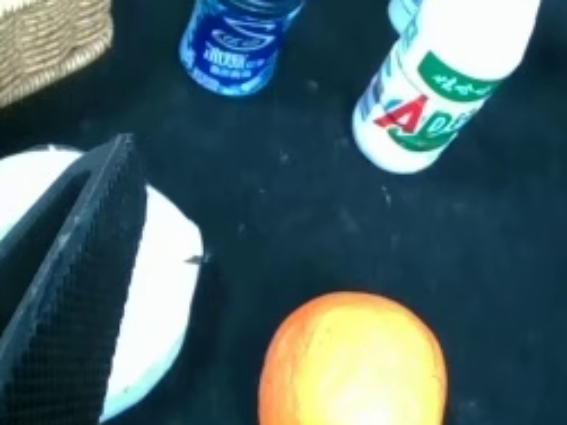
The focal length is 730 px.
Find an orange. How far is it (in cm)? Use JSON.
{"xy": [358, 396], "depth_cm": 24.9}
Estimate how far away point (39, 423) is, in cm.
8.0
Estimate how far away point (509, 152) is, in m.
0.42
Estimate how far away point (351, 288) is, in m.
0.34
